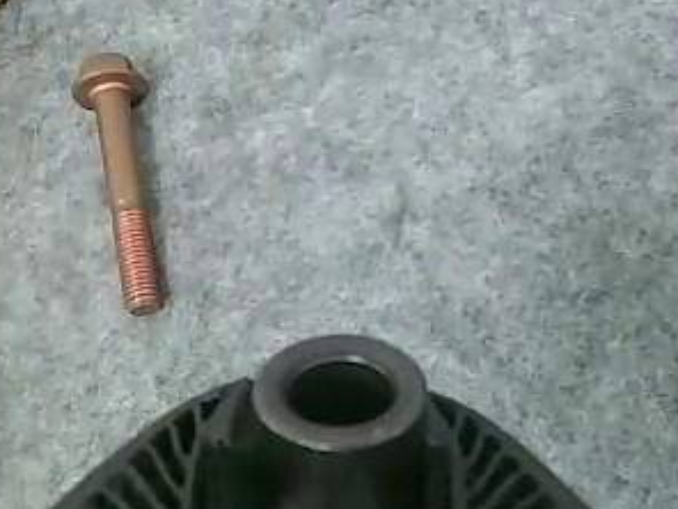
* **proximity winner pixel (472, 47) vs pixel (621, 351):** pixel (621, 351)
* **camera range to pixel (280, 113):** 28 cm
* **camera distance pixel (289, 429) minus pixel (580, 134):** -14 cm
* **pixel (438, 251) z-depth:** 25 cm
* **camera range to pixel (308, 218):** 27 cm
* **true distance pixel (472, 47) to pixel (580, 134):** 4 cm
